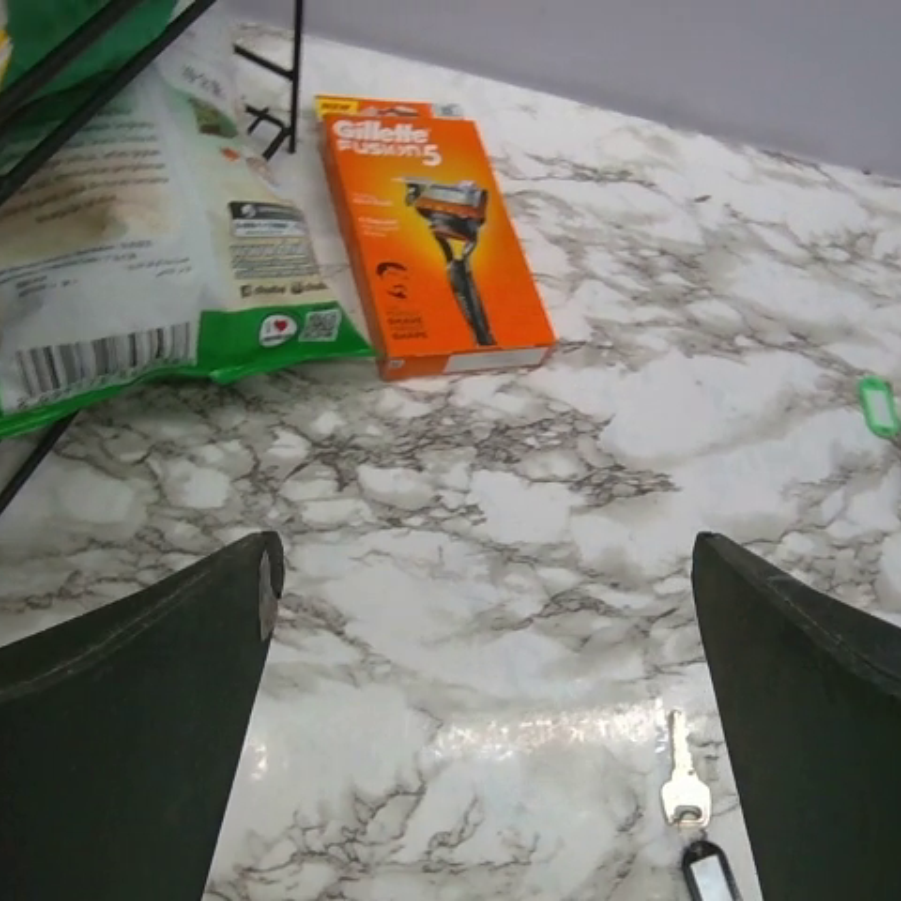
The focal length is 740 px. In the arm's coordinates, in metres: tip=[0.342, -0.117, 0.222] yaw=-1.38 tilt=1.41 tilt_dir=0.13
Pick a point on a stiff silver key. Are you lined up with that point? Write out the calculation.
Stiff silver key: at (684, 796)
Where the gripper would land if it went straight down: (350, 728)
Error right in the image ≈ 0.161 m
Error up in the image ≈ -0.023 m
Image right, in the arm's axes = (cos(yaw), sin(yaw)) = (cos(-1.38), sin(-1.38)) = (0.190, -0.982)
Image up, in the arm's axes = (-sin(yaw), cos(yaw)) = (0.982, 0.190)
Move = error right * image right + error up * image up = 0.161 * (0.190, -0.982) + (-0.023) * (0.982, 0.190) = (0.008, -0.162) m
Goal = tip + move = (0.342, -0.117) + (0.008, -0.162) = (0.350, -0.279) m
Distance to move = sqrt(0.008^2 + (-0.162)^2) = 0.162 m
Lined up (within 0.02 m)? 0.162 >= 0.02, so no
